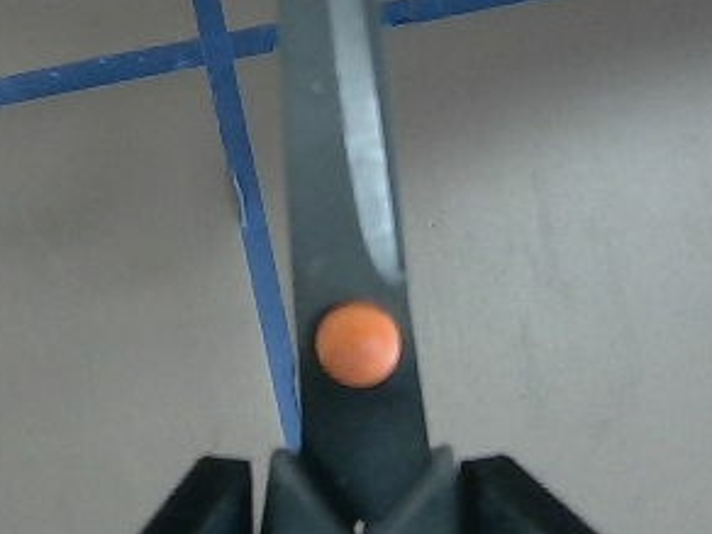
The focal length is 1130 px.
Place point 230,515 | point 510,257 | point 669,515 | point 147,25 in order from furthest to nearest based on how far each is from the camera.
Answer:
point 669,515 → point 510,257 → point 147,25 → point 230,515

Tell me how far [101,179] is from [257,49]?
73 mm

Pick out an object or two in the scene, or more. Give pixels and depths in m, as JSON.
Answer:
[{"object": "blades", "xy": [337, 137], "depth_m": 0.134}]

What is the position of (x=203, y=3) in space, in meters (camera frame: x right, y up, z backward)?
(-0.054, 0.094, -0.393)

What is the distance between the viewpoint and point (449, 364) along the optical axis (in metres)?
0.431

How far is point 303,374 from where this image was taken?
137 millimetres

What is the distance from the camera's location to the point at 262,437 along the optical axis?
1.401 feet

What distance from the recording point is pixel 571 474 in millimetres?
446

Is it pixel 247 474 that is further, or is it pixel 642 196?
pixel 642 196

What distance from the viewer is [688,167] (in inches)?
16.89

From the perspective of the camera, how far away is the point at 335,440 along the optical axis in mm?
137

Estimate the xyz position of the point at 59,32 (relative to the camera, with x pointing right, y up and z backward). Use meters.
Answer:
(-0.105, 0.083, -0.388)

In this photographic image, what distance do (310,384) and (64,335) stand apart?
0.292m

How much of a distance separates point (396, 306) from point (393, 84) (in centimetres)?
28.2

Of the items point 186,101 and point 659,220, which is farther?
point 659,220

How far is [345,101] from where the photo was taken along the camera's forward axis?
134 millimetres

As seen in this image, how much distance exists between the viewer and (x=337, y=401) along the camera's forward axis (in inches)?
5.38

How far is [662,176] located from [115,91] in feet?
0.669
